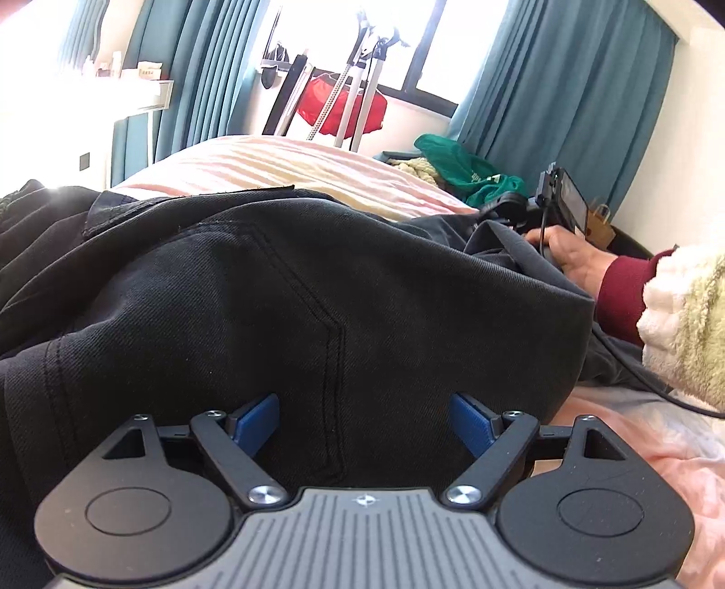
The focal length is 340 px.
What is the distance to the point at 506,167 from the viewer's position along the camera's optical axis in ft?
5.493

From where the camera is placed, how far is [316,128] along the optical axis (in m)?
1.108

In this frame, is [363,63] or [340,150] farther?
[363,63]

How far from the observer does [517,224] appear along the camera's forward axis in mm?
430

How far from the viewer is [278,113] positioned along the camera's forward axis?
0.904 metres

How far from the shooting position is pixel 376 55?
960mm

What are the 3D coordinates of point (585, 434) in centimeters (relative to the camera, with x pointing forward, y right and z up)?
(7.7, 6.1, -3.4)

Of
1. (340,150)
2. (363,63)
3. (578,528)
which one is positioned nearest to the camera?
(578,528)

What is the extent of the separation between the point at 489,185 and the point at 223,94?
1.423 metres

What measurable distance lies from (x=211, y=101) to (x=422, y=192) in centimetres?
148.5

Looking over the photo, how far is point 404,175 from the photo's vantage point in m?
0.672

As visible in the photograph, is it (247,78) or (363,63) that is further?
(247,78)

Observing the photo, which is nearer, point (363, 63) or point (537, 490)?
point (537, 490)

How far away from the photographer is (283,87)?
0.852 metres

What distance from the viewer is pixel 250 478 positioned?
0.064m

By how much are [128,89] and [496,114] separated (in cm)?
181.0

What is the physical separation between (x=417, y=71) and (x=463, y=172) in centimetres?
70.6

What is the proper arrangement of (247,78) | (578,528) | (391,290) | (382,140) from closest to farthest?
(578,528) → (391,290) → (247,78) → (382,140)

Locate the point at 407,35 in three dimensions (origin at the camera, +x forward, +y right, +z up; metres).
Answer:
(1.426, 0.220, 1.588)

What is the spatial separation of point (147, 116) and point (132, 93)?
410mm

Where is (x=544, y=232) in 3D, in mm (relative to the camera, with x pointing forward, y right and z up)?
(363, 213, 100)

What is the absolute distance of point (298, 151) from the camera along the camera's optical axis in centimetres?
56.9

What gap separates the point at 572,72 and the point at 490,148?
2.552 feet
